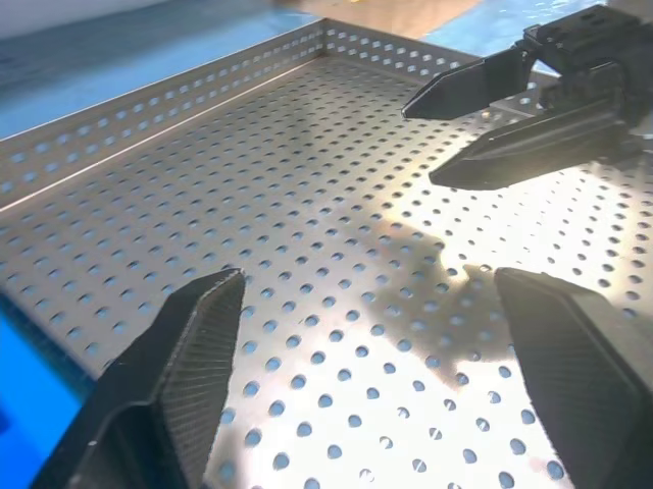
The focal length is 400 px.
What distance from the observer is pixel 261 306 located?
0.22 metres

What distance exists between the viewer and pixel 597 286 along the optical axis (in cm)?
23.0

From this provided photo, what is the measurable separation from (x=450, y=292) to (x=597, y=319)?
15.6 cm

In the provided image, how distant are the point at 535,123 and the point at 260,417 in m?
0.18

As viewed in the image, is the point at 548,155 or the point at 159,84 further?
the point at 159,84

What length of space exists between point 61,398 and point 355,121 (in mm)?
304

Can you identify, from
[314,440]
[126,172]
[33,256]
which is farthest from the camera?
[126,172]

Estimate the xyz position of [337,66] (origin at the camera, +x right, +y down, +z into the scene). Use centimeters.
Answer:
(1.1, -20.3, 46.3)

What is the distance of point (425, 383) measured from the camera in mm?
187

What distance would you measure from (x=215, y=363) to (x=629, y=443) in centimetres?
7.3

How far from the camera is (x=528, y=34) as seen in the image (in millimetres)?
219

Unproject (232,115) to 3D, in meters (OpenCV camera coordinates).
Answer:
(-0.088, -0.119, 0.373)

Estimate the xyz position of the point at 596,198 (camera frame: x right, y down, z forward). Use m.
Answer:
(0.194, -0.033, 0.289)

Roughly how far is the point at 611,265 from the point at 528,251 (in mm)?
49

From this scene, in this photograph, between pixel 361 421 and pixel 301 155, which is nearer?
pixel 361 421

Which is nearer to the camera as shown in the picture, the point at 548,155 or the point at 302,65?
the point at 548,155

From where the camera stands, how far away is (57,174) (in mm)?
296

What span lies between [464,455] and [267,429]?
0.272ft

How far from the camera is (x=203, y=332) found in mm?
77

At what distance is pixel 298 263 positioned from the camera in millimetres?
245

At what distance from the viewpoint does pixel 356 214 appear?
273 millimetres

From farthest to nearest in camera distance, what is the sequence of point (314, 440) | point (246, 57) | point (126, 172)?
point (246, 57) > point (126, 172) > point (314, 440)

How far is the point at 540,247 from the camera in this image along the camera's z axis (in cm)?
25.3
